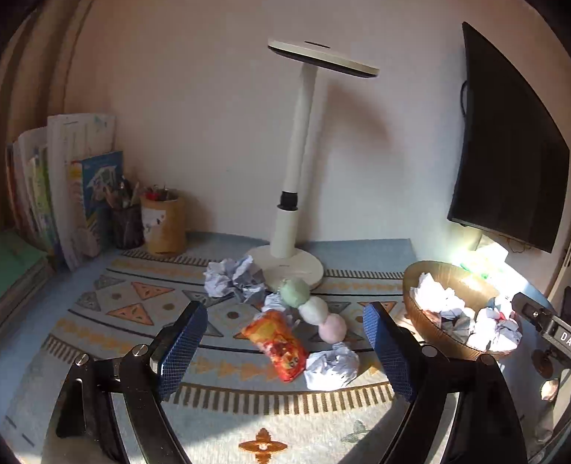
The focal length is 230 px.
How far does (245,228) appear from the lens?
1.665ft

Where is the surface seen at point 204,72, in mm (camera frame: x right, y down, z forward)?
(-167, -337, 368)

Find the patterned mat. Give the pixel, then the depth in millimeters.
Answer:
(100, 328), 215 millimeters

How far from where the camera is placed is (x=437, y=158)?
1.509 ft

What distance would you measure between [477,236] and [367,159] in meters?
0.489

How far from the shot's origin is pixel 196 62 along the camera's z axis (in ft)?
1.171

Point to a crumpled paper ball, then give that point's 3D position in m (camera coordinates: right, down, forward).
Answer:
[232,278], at (-0.078, 0.068, 0.325)

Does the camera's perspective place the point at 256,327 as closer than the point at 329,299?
Yes

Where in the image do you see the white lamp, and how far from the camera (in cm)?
(286, 261), 43.9 cm

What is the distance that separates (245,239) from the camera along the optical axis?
509 millimetres

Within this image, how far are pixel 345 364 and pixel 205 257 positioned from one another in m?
0.341

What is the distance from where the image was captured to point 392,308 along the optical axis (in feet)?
1.186

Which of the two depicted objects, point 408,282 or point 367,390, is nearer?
point 367,390

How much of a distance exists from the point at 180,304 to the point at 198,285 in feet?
0.180

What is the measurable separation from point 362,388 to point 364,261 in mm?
322

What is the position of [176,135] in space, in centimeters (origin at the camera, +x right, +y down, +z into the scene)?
(-23.2, -20.8, 41.7)

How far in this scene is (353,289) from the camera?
1.336 ft

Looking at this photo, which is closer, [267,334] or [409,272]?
[267,334]

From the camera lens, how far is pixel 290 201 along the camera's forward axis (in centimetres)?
41.7

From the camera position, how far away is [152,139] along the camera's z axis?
413 mm

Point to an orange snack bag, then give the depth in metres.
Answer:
(276, 343), 0.221 metres
